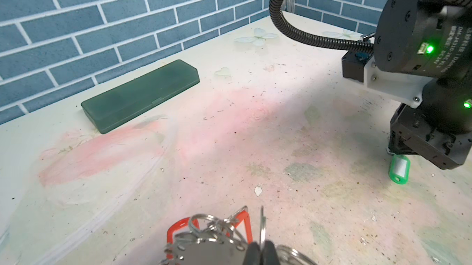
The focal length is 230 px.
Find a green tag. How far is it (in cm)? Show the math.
Location: (399, 169)
Opposite edges: (397, 183), (401, 154)
Size in pixels = √((401 − 397)² + (183 − 154)²) = 29 px
Physical size ≈ 3.8 cm
Distance = focal length × physical size / size in pixels = 230 × 3.8 / 29 = 30.1 cm
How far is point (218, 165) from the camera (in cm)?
33.0
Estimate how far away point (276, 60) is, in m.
0.548
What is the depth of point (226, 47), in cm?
60.0
